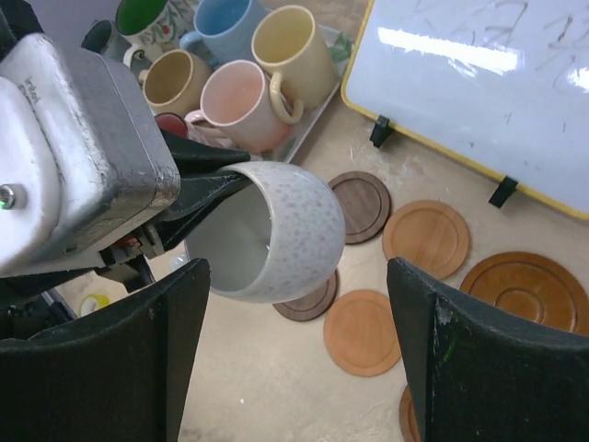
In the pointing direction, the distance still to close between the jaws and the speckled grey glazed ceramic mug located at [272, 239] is 3 centimeters.
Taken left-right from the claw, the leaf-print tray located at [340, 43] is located 6 centimeters right.
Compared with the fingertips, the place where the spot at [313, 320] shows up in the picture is lower.
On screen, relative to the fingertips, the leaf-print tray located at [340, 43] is higher.
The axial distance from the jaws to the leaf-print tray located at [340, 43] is 42 centimeters.
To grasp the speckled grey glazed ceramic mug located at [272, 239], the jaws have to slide left.
